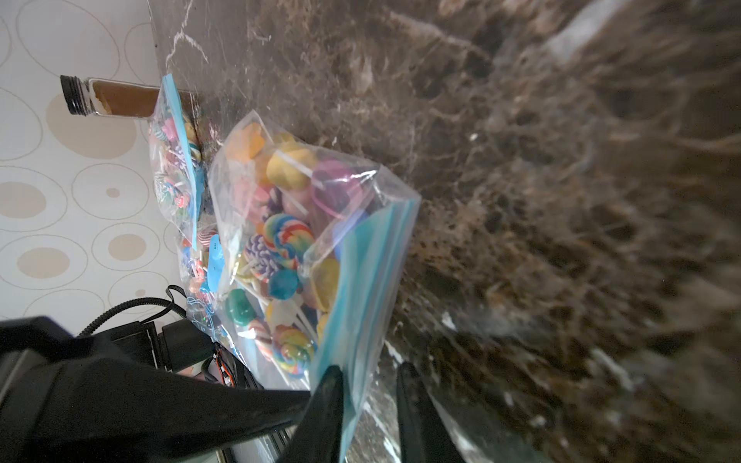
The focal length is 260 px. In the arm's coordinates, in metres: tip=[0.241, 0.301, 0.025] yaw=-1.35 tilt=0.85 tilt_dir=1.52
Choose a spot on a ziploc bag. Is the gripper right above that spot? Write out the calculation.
Ziploc bag: at (173, 142)
Where the gripper would land: (370, 377)
Offset right in the image: about -0.291 m
Offset up in the image: about 0.085 m
Image right, in the arm's axes = (cos(yaw), sin(yaw)) = (cos(-1.35), sin(-1.35)) = (0.219, -0.976)
Image up, in the arm's axes = (-sin(yaw), cos(yaw)) = (0.976, 0.219)
Move = offset right * image right + offset up * image up = -0.291 * (0.219, -0.976) + 0.085 * (0.976, 0.219) = (0.019, 0.303) m
New position = tip + move = (0.241, 0.301) + (0.019, 0.303) = (0.260, 0.604) m
Length of the move = sqrt(0.019^2 + 0.303^2) = 0.304 m
Lined up (within 0.02 m)? 0.304 >= 0.02, so no
